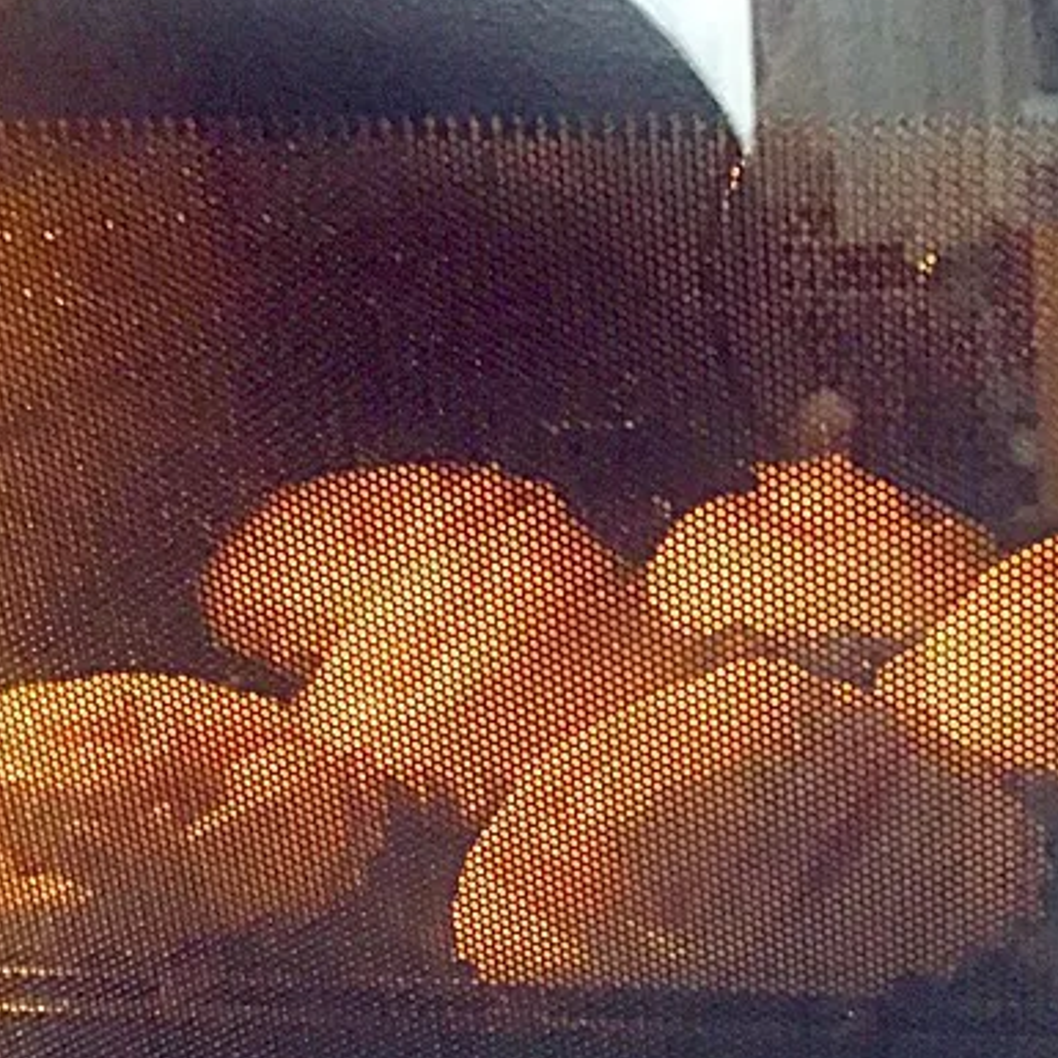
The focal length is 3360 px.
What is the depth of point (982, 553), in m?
0.533
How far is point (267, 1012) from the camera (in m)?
0.584
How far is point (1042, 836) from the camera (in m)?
0.550
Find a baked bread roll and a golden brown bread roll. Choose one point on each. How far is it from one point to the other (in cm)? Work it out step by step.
Baked bread roll: at (746, 850), depth ≈ 56.4 cm
Golden brown bread roll: at (92, 825), depth ≈ 57.9 cm
Offset across the image ≈ 11.4 cm
Depth offset = 57.9 − 56.4 = 1.5 cm
Straight-line distance = √(offset across the image² + depth offset²) = √(11.4² + 1.5²) = 11.5 cm
